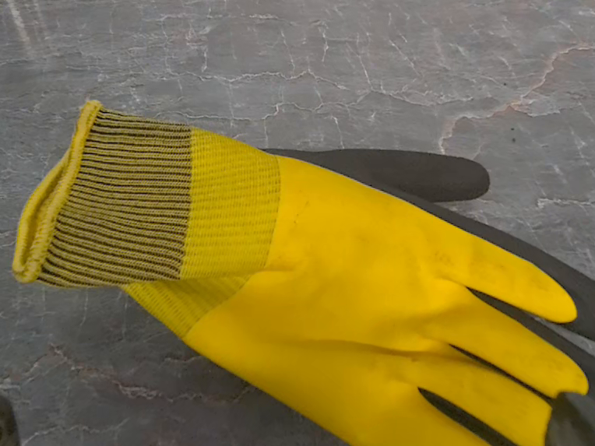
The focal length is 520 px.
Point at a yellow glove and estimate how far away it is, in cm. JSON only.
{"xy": [304, 277], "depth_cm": 18.2}
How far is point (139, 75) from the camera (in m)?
0.304
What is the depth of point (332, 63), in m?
0.317
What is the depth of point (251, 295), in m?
0.182
